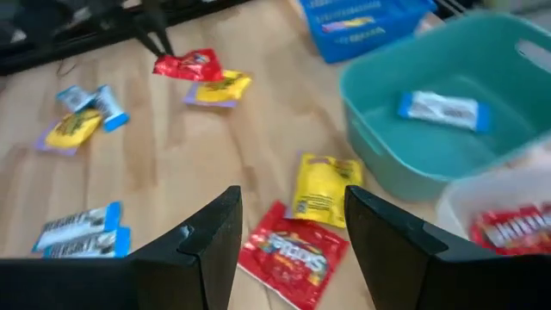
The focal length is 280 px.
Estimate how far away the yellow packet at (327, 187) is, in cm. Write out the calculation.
Actual span: about 6.9 cm
Edge pixels: (321, 222), (334, 157)
Span in pixels = sqrt((334 - 321)^2 + (222 - 157)^2) = 66 px
Depth = focal length * actual span / span in pixels = 280 * 6.9 / 66 = 29.3 cm
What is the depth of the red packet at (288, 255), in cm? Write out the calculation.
Actual span: about 8.3 cm
Edge pixels: (251, 234), (330, 279)
Span in pixels = sqrt((330 - 251)^2 + (279 - 234)^2) = 91 px
Depth = focal length * actual span / span in pixels = 280 * 8.3 / 91 = 25.5 cm
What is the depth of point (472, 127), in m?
0.296
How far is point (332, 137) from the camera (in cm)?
32.7
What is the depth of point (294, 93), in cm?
37.5
